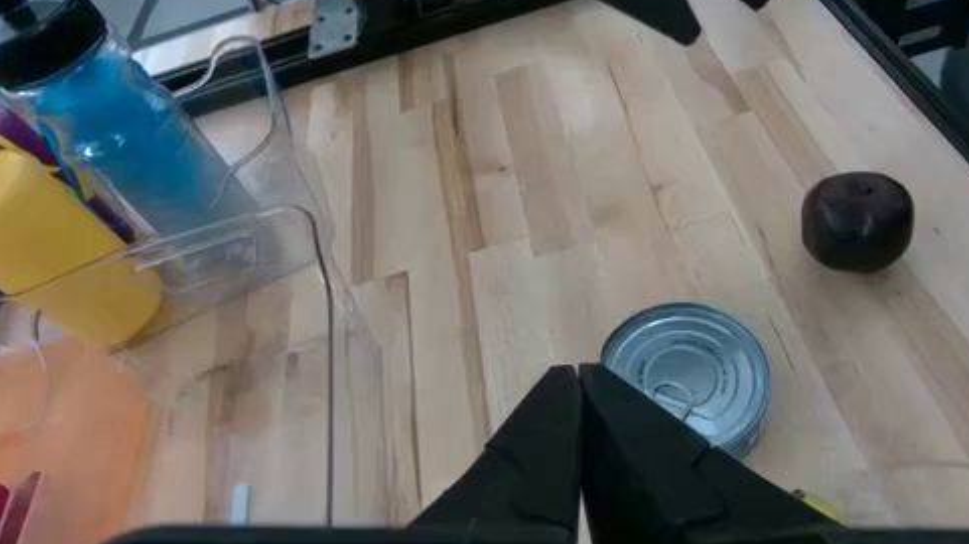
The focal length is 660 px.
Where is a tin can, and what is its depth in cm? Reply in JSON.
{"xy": [681, 349], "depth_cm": 33.5}
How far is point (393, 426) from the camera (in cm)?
38.1
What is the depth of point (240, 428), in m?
0.404
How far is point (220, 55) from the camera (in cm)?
68.4
